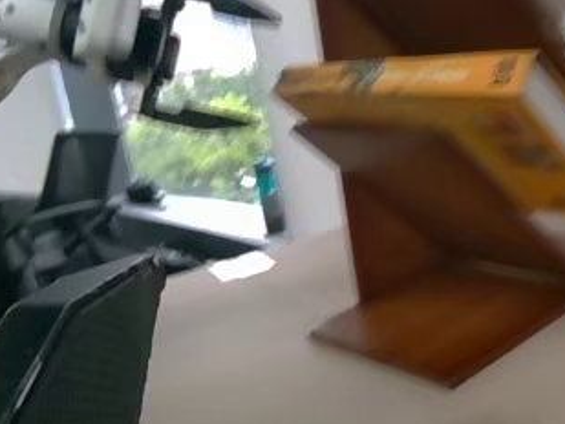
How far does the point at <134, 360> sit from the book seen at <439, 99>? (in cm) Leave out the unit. 36.3
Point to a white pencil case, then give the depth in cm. can't see any white pencil case
